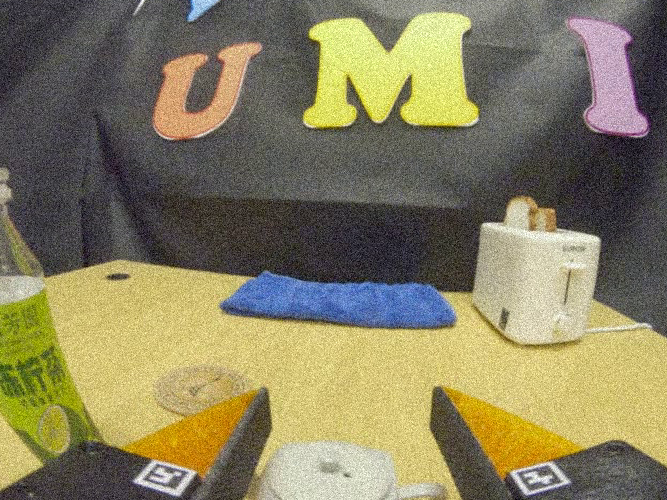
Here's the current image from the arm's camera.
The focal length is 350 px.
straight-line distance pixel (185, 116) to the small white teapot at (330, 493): 889 mm
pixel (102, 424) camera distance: 188 mm
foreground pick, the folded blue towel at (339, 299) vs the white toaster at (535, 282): the white toaster
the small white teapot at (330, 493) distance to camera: 102 mm
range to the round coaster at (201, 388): 267 mm
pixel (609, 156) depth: 453 mm
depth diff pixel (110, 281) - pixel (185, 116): -140 mm
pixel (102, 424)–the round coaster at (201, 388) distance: 105 mm
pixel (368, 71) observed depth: 612 mm
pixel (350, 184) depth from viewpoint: 641 mm
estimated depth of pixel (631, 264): 479 mm
